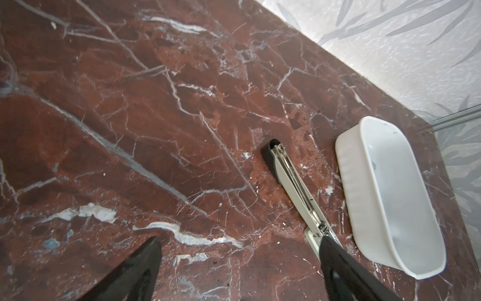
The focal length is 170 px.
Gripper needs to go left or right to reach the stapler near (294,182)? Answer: Right
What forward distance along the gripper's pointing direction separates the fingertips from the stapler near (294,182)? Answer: 13.9 centimeters
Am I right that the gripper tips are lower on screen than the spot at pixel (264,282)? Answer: No
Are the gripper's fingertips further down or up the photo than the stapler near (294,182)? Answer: Down
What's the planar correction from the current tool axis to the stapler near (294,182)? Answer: 8.3 centimeters to the right, 6.4 centimeters down
